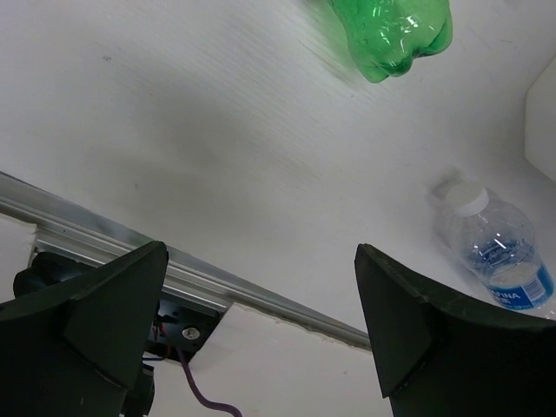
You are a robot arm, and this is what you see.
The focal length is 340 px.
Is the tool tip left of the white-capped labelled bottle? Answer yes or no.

Yes

